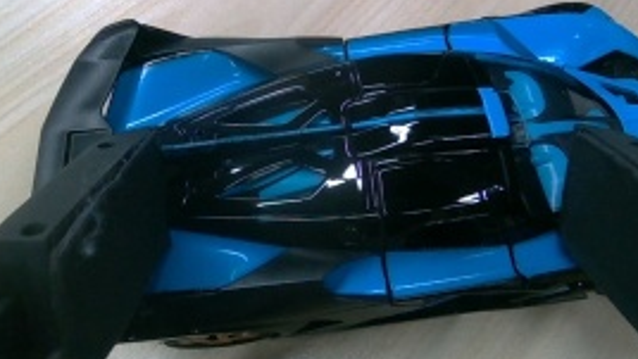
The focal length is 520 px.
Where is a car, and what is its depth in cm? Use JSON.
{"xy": [365, 153], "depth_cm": 10.1}
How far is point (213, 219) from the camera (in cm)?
9.7
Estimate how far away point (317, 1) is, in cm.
16.4
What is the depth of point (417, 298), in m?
0.099
